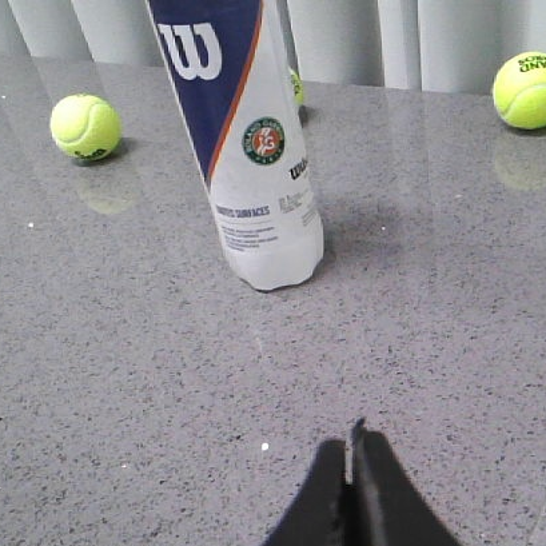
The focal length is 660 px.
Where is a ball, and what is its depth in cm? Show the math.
Pixel: (530, 90)
Endpoints: (532, 52), (532, 128)
Size in the image = 128 − 52 = 76 px
Physical size ≈ 6.5 cm
Distance = focal length × physical size ÷ size in the image = 660 × 6.5 ÷ 76 = 56.4 cm
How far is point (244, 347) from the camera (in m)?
0.431
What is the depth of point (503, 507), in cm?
31.5
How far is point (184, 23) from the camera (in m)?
0.346
